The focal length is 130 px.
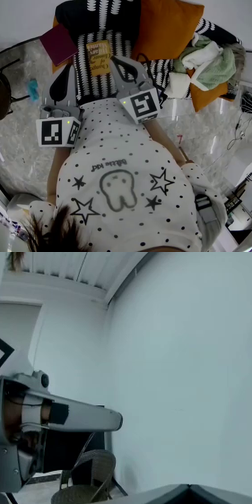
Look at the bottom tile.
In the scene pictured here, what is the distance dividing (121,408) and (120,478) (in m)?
0.713

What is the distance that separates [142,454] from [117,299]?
220.2cm

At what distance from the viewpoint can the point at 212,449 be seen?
1.284 feet

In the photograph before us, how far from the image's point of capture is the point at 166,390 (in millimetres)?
725

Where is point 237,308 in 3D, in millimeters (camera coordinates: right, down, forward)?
(399, -321, 419)

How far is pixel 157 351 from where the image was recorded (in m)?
0.878

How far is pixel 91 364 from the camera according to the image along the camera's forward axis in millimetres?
2083

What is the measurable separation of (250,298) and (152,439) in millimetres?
885

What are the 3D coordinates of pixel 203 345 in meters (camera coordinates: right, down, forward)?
(0.323, -0.166, 0.548)

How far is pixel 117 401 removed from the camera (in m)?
1.366

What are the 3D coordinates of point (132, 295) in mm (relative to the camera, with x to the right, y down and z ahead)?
(6, -957, 1613)

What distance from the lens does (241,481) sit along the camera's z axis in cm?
24.4

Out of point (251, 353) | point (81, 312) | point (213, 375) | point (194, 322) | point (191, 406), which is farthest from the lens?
point (81, 312)

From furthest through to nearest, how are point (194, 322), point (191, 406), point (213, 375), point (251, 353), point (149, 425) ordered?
1. point (149, 425)
2. point (194, 322)
3. point (191, 406)
4. point (213, 375)
5. point (251, 353)

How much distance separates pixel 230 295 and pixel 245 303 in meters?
0.098

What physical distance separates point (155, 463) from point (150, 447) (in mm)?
109

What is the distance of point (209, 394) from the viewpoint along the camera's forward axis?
464mm

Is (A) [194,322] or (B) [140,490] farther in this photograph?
(B) [140,490]

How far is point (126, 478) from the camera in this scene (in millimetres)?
1060

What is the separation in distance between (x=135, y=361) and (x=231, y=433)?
920mm

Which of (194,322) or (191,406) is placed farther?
(194,322)

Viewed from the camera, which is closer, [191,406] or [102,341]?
[191,406]

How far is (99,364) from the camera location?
2.118m
